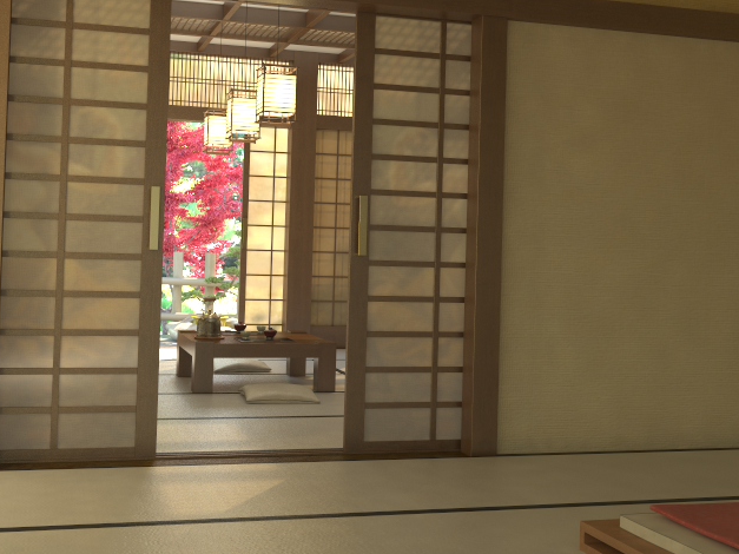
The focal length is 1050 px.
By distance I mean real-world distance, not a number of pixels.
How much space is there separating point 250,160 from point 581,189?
5537 mm

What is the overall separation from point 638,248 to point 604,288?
296 millimetres

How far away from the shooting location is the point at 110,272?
16.2 feet

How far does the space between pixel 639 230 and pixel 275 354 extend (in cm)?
280

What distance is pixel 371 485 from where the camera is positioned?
4573mm

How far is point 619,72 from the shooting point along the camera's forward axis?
219 inches

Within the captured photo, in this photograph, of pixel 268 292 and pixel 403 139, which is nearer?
pixel 403 139

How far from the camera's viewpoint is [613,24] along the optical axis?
5462mm

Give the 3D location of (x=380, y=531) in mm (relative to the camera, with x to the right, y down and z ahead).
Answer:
(37, 917, 3843)

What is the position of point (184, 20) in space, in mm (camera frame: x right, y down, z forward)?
(-1609, -2228, 8946)

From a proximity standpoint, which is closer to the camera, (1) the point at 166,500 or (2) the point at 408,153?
(1) the point at 166,500

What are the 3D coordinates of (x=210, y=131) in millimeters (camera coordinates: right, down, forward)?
(-1340, -1225, 8719)

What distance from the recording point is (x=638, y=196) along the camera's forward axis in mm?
5615

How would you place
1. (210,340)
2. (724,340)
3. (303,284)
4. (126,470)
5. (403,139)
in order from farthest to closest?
1. (303,284)
2. (210,340)
3. (724,340)
4. (403,139)
5. (126,470)

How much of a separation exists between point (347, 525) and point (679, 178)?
9.49 ft

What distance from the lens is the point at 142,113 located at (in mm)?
4946

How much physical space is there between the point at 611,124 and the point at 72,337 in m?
2.97

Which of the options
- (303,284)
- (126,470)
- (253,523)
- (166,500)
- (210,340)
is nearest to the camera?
(253,523)

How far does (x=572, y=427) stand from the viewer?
5.54 metres

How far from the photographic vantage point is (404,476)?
4762 mm

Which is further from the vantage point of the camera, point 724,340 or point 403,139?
point 724,340

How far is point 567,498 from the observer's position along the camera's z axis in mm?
4464

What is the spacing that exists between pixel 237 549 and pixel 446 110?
271 cm
